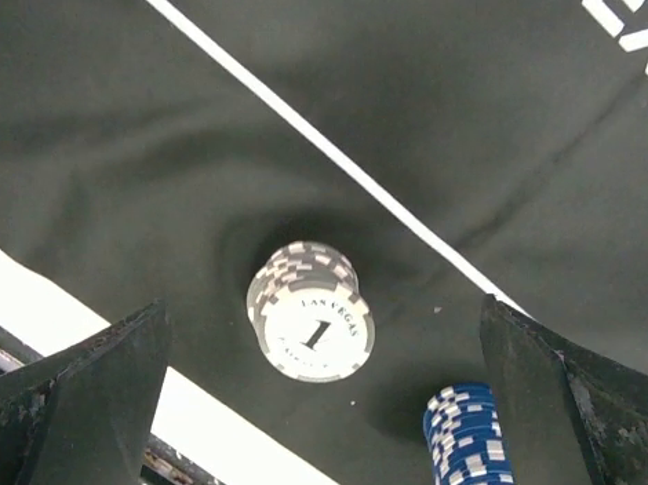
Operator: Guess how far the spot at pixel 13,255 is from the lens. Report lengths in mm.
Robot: Approx. 233 millimeters.
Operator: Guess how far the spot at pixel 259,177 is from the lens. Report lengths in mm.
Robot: Approx. 209 millimeters.
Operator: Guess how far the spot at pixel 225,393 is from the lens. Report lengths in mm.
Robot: Approx. 249 millimeters.
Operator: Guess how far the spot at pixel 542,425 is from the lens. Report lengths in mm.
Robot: Approx. 101 millimeters.
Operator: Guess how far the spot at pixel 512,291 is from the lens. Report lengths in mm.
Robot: Approx. 216 millimeters.
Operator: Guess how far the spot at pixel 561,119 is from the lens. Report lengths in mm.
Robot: Approx. 189 millimeters.
